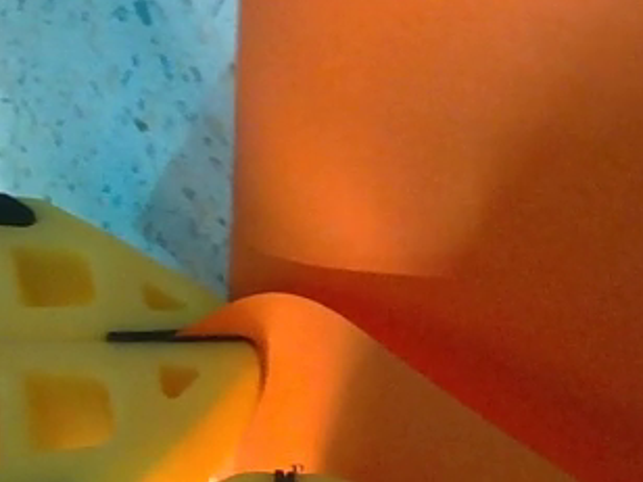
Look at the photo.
> How far back from the lens is the point at (5, 320)? Answer in millimetres. Tell me briefly.
I'd estimate 101 millimetres.
> The point at (600, 228) or the point at (21, 316), farther from camera? Tell me briefly.
The point at (21, 316) is further.
> What's the distance from my viewpoint to the point at (406, 418)? Answer in millimetres. Tell me briefly.
I'd estimate 95 millimetres.
> I'd like the distance from the camera to the point at (5, 122). Answer in millimetres. Tell me briefly.
About 161 millimetres.
> The point at (5, 320) from the point at (406, 418), distance? Answer in millimetres. Tell me briefly.
The distance is about 51 millimetres.
> What depth does the camera see the point at (193, 178) at? Answer in millimetres. Tell me briefly.
Around 123 millimetres.
